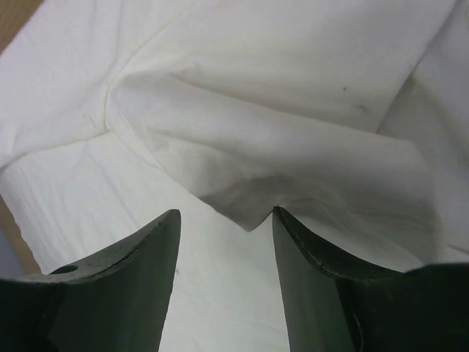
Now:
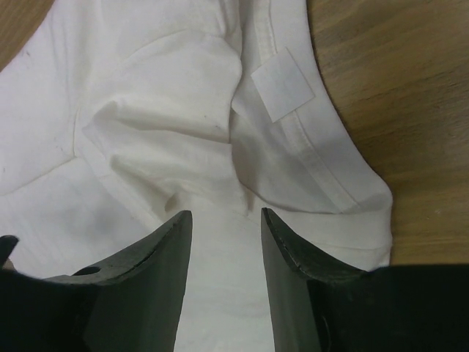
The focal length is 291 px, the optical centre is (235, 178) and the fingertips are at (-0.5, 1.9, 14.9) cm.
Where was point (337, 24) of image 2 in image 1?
out of view
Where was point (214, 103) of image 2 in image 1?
[379, 62]
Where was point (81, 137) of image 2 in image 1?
[110, 104]
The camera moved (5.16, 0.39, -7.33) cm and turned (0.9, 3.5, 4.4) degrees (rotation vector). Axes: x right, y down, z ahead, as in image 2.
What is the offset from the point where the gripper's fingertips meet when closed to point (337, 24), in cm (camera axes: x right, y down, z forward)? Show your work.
Same point in image 1: out of view, so can't triangulate
Depth by eye: about 13.6 cm
Right of the camera = (x - centre x) * depth / focal length = (337 - 235) * 13.6 / 291 = 4.8 cm
Down from the camera = (y - centre y) * depth / focal length = (24 - 178) * 13.6 / 291 = -7.2 cm
Offset = (right, down, depth) - fingertips = (4.8, -7.2, 13.6) - (-0.5, 1.9, 14.9) = (5.3, -9.1, -1.3) cm
If I closed now, would that point be between the fingertips? no
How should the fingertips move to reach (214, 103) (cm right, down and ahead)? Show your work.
Same point in image 1: (379, 62)
Lens distortion: small
Corrected for the turn = (379, 62) rotated by (-0.9, -3.5, -4.4) degrees = (348, 61)
Disparity in x = 348 - 214 = 134 px
Pixels from centre = 348 - 235 = 113 px
Depth = (focal length * move right - pixels from centre * move ahead) / disparity = (291 * 5.16 - 113 * (-7.33)) / 134 = (1501.56 - (-828.29)) / 134 = 2329.85 / 134 = 17.4 cm
Right of the camera = (x - centre x) * depth / focal length = (214 - 235) * 17.4 / 291 = -1.3 cm
Down from the camera = (y - centre y) * depth / focal length = (103 - 178) * 17.4 / 291 = -4.5 cm
Offset = (right, down, depth) - fingertips = (-1.3, -4.5, 17.4) - (-0.5, 1.9, 14.9) = (-0.8, -6.4, 2.5) cm
If I closed now, would that point be between the fingertips? no
